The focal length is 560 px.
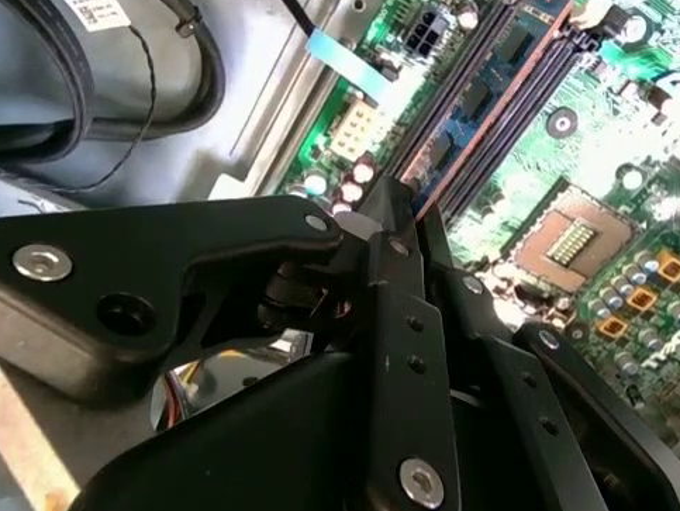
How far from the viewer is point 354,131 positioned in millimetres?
196

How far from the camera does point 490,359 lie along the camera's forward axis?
3.70 inches

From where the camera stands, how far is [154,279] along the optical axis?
0.08 meters

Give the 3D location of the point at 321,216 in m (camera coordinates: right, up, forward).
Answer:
(-0.004, 0.008, 0.118)

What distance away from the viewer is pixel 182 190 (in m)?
0.24

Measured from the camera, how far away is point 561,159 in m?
0.21

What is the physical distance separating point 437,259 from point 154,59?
5.50 inches

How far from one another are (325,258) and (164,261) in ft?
0.12

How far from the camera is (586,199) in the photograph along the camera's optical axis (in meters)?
0.22

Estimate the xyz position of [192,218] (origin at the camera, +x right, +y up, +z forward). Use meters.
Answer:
(-0.024, 0.006, 0.094)

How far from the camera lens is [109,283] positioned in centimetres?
7.3

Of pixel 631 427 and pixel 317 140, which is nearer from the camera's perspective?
pixel 631 427

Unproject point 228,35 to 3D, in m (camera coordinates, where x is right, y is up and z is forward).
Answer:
(-0.040, 0.080, 0.202)

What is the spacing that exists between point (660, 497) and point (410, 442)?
47 millimetres

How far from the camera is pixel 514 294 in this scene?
23.9cm

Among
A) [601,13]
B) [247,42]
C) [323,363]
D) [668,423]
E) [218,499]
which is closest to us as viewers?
[218,499]

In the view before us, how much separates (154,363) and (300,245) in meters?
0.04

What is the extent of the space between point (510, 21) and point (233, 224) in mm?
132

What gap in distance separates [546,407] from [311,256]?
4.9 centimetres

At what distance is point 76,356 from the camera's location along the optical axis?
0.07m

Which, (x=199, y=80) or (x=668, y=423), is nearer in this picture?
(x=199, y=80)

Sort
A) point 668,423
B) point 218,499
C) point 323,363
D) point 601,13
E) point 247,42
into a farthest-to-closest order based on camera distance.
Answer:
point 668,423, point 247,42, point 601,13, point 323,363, point 218,499

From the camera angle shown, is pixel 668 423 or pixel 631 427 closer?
pixel 631 427
